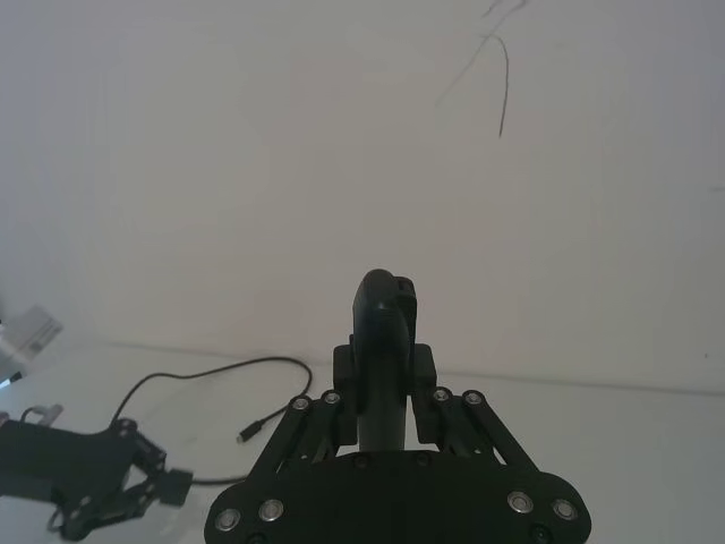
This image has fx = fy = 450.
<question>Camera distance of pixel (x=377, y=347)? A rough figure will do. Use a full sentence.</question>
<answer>Pixel (x=377, y=347) is at a depth of 0.15 m.</answer>
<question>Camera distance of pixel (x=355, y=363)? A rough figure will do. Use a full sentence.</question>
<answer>Pixel (x=355, y=363) is at a depth of 0.16 m.</answer>
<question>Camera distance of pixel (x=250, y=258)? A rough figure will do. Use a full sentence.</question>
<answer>Pixel (x=250, y=258) is at a depth of 0.68 m.</answer>
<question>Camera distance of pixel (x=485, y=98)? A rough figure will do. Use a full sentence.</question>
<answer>Pixel (x=485, y=98) is at a depth of 0.50 m.</answer>
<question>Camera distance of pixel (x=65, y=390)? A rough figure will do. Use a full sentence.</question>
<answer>Pixel (x=65, y=390) is at a depth of 0.69 m.</answer>
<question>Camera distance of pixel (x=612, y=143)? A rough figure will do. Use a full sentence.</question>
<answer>Pixel (x=612, y=143) is at a depth of 0.49 m.</answer>
